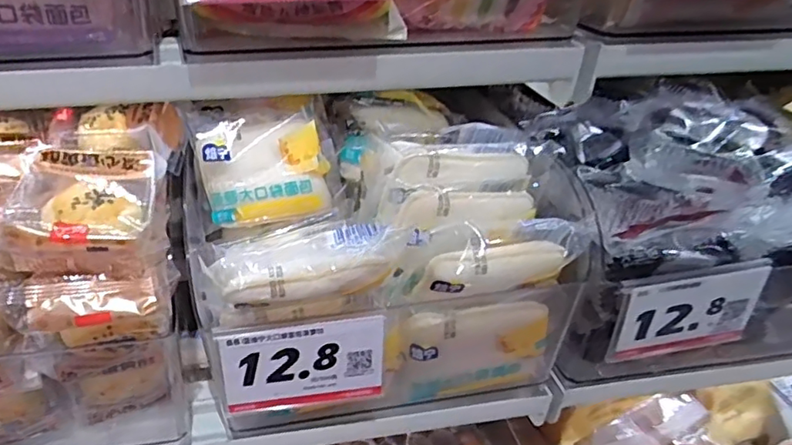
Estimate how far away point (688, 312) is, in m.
0.39
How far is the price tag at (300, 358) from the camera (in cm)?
34.7
